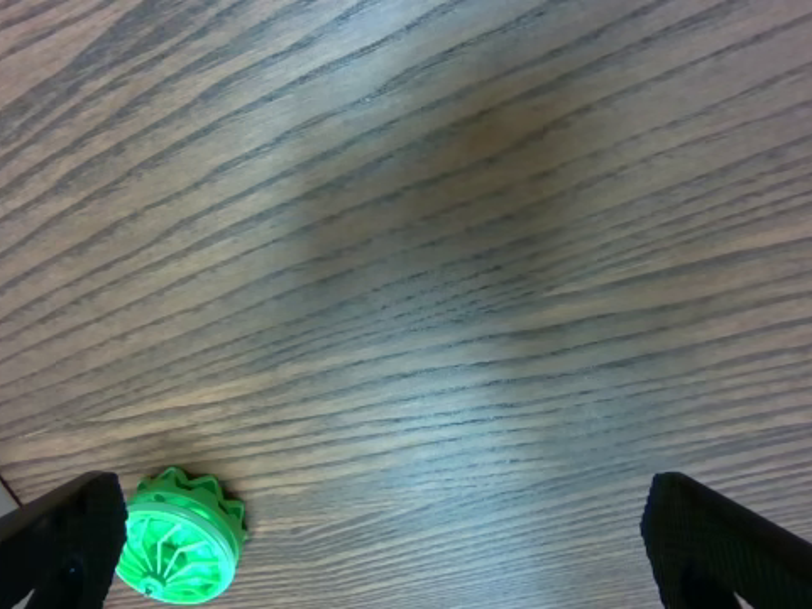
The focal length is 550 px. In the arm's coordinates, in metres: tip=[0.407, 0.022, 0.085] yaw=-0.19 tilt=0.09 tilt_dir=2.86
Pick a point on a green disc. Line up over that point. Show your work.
Green disc: at (186, 533)
Going straight down, the gripper lands at: (402, 295)
Offset right in the picture: about -0.077 m
Offset up in the picture: about -0.090 m
Picture right, in the arm's axes = (cos(yaw), sin(yaw)) = (cos(-0.19), sin(-0.19)) = (0.982, -0.189)
Picture up, in the arm's axes = (-sin(yaw), cos(yaw)) = (0.189, 0.982)
Move = offset right * picture right + offset up * picture up = -0.077 * (0.982, -0.189) + (-0.090) * (0.189, 0.982) = (-0.093, -0.074) m
Goal = tip + move = (0.407, 0.022) + (-0.093, -0.074) = (0.314, -0.052) m
Distance to move = sqrt((-0.093)^2 + (-0.074)^2) = 0.119 m
Lined up before moving (within 0.02 m)? 0.119 >= 0.02, so no
